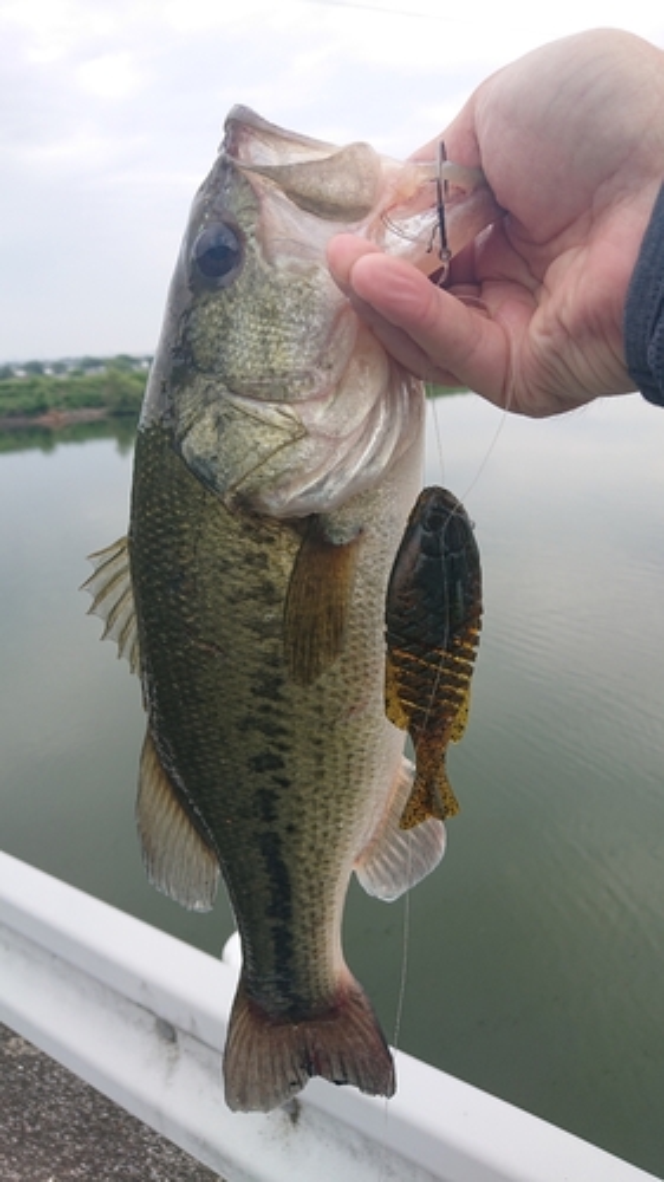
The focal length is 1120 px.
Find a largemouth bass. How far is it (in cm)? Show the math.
Pixel: (272, 592)
Edges: (265, 124), (280, 1102)
Apparent size = √((280 - 265)² + (1102 - 124)²) = 978 px
Real size ≈ 33.6 cm
Depth = focal length · real size / apparent size = 1120 · 33.6 / 978 = 38.5 cm
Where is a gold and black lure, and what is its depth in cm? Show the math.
Pixel: (433, 644)
Edges: (424, 819), (438, 488)
Apparent size = √((438 - 424)² + (819 - 488)²) = 331 px
Real size ≈ 10.2 cm
Depth = focal length · real size / apparent size = 1120 · 10.2 / 331 = 34.5 cm
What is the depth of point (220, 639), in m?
0.384
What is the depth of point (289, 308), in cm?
38.0
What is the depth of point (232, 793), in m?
0.403
